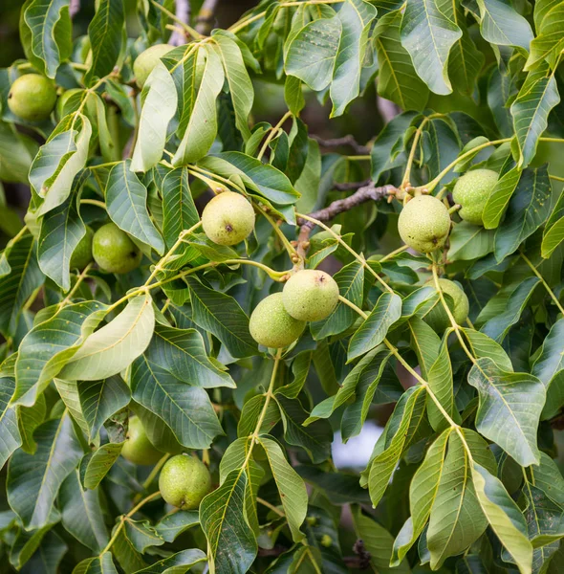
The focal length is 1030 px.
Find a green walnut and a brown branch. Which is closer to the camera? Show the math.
Green walnut: pixel (474, 193), depth: about 86.8 cm
Brown branch: pixel (341, 208), depth: about 100.5 cm
Comparison: 86.8 < 100.5
Closer: green walnut
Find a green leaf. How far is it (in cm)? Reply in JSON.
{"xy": [454, 507], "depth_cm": 74.3}
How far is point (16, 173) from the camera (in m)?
1.04
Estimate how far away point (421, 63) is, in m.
0.84
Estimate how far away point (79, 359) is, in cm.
74.8
